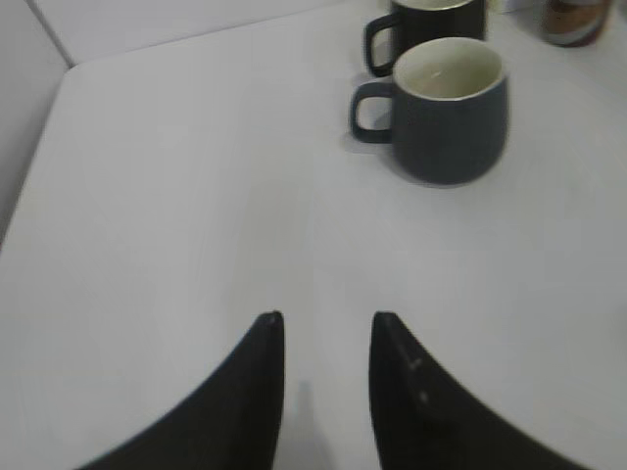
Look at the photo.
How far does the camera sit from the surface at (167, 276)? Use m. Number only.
0.360
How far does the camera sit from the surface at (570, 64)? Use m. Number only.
0.455
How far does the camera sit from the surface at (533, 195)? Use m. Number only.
0.355
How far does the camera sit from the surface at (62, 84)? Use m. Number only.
0.583
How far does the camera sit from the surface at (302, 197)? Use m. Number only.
0.393
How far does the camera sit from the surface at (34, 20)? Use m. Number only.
0.553
